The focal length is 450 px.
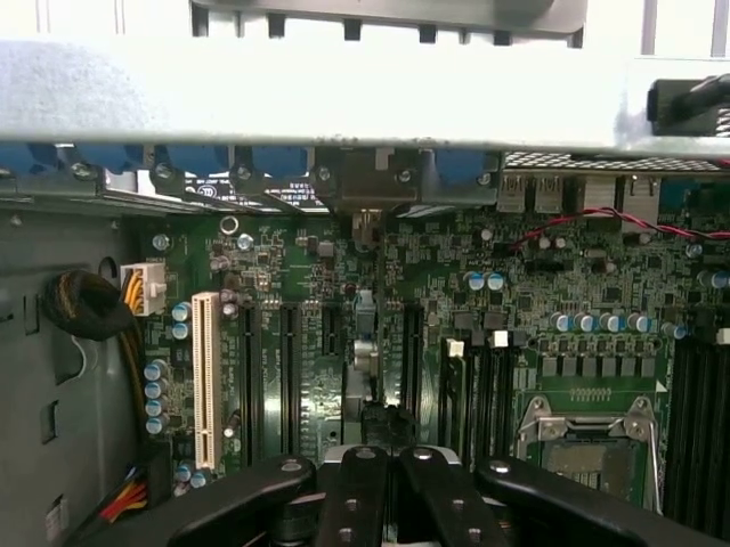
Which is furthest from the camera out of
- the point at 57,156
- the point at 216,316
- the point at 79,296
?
the point at 216,316

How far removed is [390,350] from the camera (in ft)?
0.75

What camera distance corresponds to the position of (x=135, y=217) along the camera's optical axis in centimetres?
21.9

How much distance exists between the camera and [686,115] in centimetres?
7.4

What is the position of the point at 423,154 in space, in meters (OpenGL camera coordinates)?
(0.015, 0.031, -0.111)

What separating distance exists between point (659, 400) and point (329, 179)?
0.23 m

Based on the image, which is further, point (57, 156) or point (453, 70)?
point (57, 156)

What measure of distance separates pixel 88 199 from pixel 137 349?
0.376 feet

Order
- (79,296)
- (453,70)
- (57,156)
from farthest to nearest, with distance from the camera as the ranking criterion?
(79,296) > (57,156) > (453,70)

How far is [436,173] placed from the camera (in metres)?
0.11

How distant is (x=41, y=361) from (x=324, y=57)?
16.0 centimetres

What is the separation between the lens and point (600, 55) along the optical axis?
0.241 feet

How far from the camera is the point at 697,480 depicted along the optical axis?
23.9 centimetres

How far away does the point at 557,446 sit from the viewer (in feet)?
0.77

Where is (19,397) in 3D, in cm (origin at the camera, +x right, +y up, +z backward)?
(-11.9, -4.1, -15.3)

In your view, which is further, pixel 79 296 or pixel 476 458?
pixel 476 458

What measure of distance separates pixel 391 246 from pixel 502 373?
0.283 feet

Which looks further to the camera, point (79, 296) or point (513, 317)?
point (513, 317)

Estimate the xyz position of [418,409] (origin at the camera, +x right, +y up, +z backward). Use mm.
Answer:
(28, -67, -231)

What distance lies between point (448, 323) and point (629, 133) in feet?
0.53

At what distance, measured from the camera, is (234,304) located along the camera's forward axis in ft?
0.72

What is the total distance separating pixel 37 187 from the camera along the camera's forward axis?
113 mm
